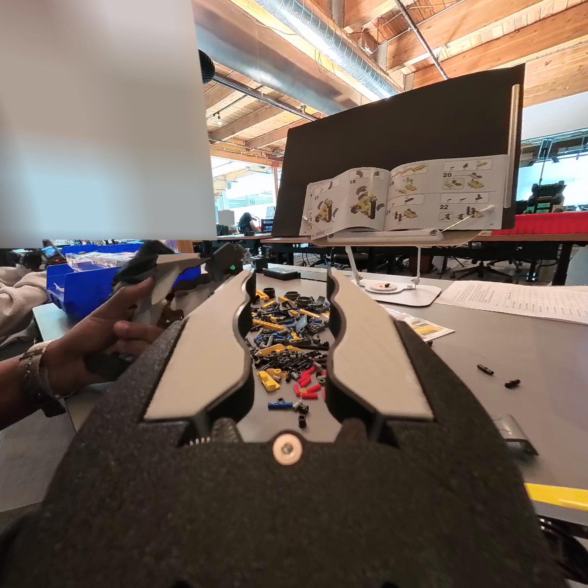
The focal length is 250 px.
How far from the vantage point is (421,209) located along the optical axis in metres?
0.442

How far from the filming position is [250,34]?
2.487 m

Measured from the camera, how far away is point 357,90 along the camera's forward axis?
12.608 ft

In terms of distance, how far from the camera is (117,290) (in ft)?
0.977

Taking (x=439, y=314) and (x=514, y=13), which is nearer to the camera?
(x=439, y=314)

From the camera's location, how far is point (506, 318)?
40.8 cm

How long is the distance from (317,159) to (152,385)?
24.27 inches

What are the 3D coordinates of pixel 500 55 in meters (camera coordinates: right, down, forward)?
(3.208, -3.713, 3.837)

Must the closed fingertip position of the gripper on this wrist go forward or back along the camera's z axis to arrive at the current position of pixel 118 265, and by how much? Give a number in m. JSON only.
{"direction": "forward", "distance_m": 0.422}

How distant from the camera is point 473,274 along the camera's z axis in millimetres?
3435

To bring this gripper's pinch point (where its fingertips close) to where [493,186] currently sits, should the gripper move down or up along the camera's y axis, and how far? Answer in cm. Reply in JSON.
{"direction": "up", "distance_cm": 16.3}

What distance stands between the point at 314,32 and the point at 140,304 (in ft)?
10.929

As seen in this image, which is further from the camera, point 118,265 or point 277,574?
point 118,265

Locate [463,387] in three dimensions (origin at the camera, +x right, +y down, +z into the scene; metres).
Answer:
(0.048, 0.026, 0.070)

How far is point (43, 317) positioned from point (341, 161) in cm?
73.8

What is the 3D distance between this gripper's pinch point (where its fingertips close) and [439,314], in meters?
0.389

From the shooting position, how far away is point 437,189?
1.431 feet

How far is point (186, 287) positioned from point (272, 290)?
0.945ft

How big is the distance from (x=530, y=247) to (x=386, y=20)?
12.848 ft

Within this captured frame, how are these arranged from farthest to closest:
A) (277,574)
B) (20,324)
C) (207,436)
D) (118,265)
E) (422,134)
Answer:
(20,324), (118,265), (422,134), (207,436), (277,574)

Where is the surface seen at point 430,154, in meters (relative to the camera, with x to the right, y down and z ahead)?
(0.250, -0.255, 0.451)

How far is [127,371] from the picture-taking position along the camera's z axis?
2.91 inches

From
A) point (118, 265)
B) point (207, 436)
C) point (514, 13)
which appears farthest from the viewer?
point (514, 13)

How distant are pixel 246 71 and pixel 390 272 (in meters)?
2.658

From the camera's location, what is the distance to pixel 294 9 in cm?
214.1

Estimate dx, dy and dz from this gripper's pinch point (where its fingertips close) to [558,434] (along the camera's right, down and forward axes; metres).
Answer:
(0.206, 0.124, 0.040)

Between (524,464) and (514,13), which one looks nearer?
(524,464)
